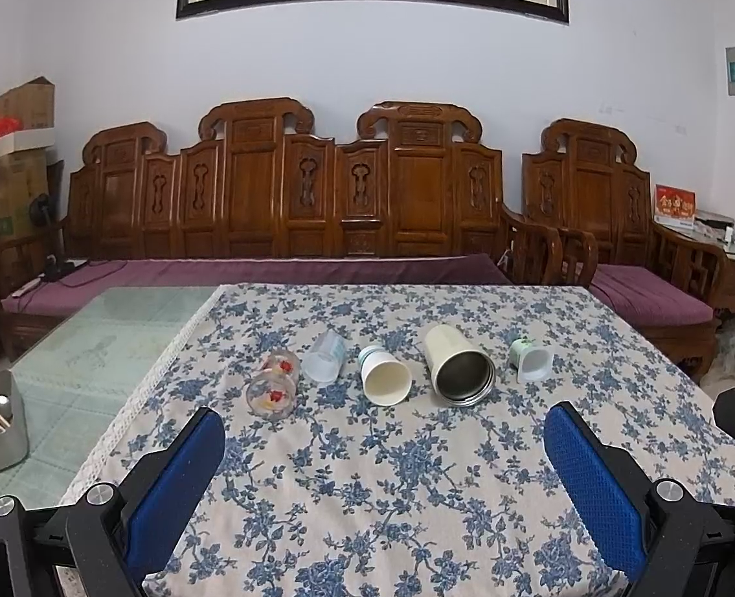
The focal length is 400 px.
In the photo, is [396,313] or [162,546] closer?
[162,546]

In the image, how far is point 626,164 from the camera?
5.013 ft

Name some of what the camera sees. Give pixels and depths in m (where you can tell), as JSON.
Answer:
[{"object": "glass tabletop", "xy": [82, 349]}, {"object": "large cream steel-lined tumbler", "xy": [458, 366], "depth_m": 0.558}, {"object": "small white cup", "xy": [530, 360], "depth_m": 0.604}, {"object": "white paper cup", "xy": [384, 375], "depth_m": 0.555}, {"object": "clear plastic cup", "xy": [323, 357]}, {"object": "carved wooden sofa", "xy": [348, 219], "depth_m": 1.614}]

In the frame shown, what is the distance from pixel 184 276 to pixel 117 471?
1.124m

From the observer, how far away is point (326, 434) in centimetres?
50.1

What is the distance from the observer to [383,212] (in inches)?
63.51

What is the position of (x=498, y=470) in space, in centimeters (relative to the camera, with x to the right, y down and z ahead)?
(15.8, 21.0, 43.5)

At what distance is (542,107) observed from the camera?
1.514 m

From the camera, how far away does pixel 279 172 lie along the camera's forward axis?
62.77 inches

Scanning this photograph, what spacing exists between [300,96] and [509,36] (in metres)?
0.971

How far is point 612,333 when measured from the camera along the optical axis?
752 mm

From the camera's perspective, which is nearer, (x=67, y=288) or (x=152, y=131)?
(x=67, y=288)

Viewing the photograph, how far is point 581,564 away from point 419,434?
272 millimetres

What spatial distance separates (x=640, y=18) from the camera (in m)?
1.278

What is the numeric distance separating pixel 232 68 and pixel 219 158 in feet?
1.392

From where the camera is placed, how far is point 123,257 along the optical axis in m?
1.656

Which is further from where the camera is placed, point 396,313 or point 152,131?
point 152,131

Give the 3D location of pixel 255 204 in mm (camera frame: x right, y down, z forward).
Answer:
(-479, -396, 1619)
